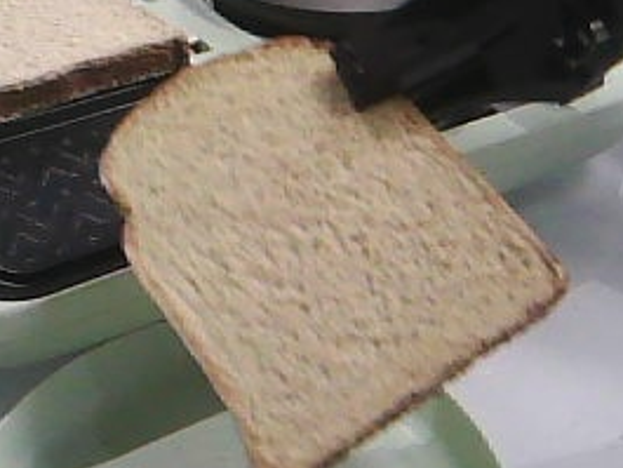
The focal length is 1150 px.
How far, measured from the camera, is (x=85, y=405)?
434 mm

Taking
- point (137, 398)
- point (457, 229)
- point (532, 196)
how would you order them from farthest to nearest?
point (532, 196) > point (137, 398) > point (457, 229)

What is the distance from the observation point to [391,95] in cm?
37.3

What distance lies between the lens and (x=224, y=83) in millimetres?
381

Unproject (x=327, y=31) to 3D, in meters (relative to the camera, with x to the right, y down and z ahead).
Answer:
(0.008, -0.095, 0.540)

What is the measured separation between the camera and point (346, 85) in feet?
1.219

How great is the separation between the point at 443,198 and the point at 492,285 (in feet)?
0.105

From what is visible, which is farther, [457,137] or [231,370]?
[457,137]

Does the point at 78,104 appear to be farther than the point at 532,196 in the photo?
No

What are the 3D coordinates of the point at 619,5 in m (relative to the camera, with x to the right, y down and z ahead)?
(0.094, -0.069, 0.348)

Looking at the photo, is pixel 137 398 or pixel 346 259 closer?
pixel 346 259

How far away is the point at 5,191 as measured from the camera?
0.458 m

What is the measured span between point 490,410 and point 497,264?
121 millimetres

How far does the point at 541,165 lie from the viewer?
524 millimetres

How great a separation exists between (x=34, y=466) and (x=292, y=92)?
0.526 ft

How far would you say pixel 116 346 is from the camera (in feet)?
1.443

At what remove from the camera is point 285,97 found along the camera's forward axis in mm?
379

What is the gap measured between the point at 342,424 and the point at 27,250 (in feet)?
0.526

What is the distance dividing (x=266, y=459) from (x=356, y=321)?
0.153 ft

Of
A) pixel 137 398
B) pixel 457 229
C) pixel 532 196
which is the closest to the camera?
pixel 457 229

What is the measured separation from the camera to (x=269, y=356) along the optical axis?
13.26 inches

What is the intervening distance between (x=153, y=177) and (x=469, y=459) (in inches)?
5.99

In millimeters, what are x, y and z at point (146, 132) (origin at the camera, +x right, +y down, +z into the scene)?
(-53, -33, 372)
